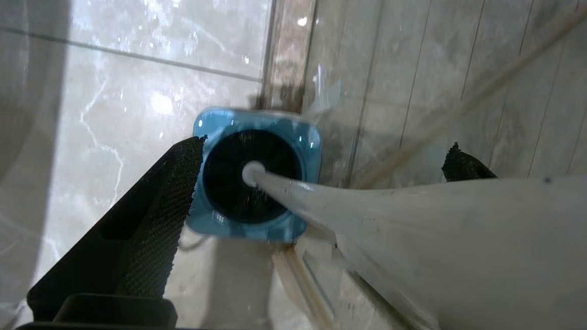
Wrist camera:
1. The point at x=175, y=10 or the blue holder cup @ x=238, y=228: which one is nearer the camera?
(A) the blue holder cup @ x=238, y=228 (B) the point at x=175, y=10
A
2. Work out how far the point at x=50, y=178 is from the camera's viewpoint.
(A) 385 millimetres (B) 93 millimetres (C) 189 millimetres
A
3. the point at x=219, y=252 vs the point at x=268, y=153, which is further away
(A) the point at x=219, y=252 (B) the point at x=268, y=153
A
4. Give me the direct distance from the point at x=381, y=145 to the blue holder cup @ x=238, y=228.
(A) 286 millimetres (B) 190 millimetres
A
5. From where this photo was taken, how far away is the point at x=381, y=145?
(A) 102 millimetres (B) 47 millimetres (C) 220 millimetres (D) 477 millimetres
D
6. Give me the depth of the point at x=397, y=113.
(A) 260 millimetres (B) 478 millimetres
B
